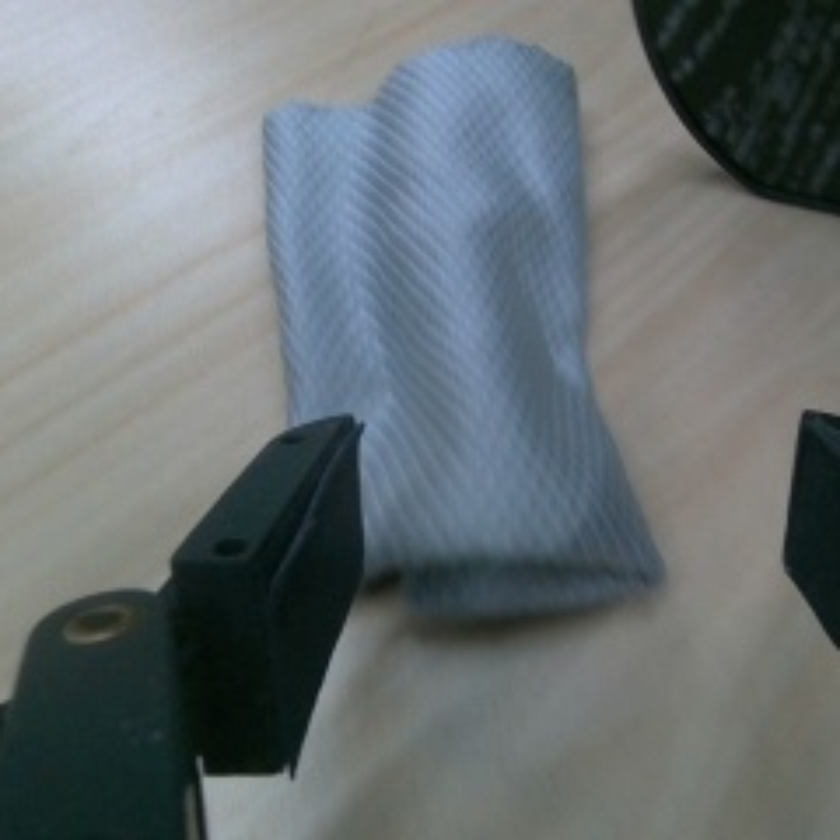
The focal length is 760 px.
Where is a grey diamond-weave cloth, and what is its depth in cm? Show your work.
Location: (425, 183)
Edges: (289, 367), (585, 314)
Apparent size = sqrt((585 - 289)**2 + (367 - 314)**2) = 301 px
True size ~ 6.4 cm
Distance = focal length * true size / apparent size = 760 * 6.4 / 301 = 16.2 cm
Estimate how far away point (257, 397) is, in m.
0.152
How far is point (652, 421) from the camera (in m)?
0.156
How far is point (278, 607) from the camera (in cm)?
6.9
